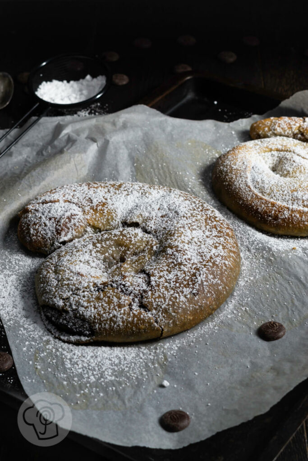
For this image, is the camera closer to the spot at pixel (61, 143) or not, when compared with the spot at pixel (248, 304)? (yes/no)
no
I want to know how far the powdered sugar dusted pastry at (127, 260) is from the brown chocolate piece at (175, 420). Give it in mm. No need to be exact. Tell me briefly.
It's about 112 millimeters.
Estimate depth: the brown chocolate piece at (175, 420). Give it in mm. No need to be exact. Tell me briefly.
434 millimeters or so.
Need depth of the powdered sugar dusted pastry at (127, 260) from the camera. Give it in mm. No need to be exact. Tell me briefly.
488 millimeters from the camera.
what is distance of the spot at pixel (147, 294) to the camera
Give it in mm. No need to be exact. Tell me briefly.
About 470 millimeters.
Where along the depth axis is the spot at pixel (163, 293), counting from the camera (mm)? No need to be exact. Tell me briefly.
I'd estimate 471 millimeters.
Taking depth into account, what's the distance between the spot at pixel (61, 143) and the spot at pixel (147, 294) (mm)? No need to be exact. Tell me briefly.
Estimated: 187 millimeters.
